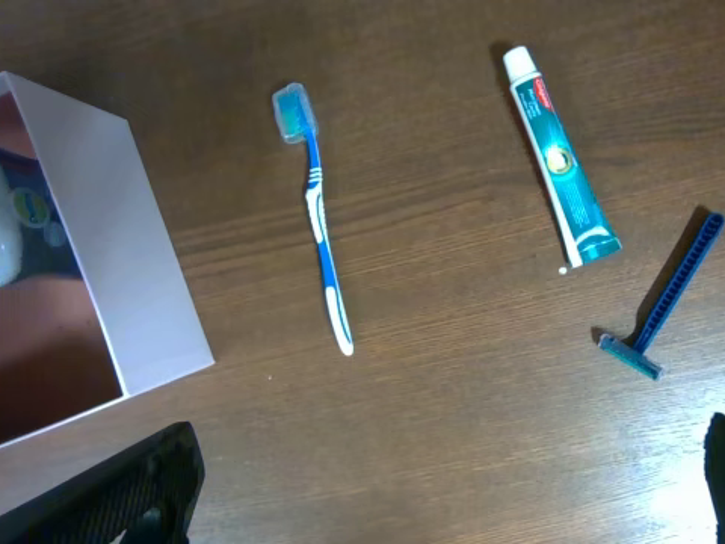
Query: is the toothbrush at (290, 100) left of the jaws
Result: Yes.
Query: How far does the arm still need to advance before the fingertips are even with the toothbrush at (290, 100) (m)?
Result: 0.282 m along the approach axis.
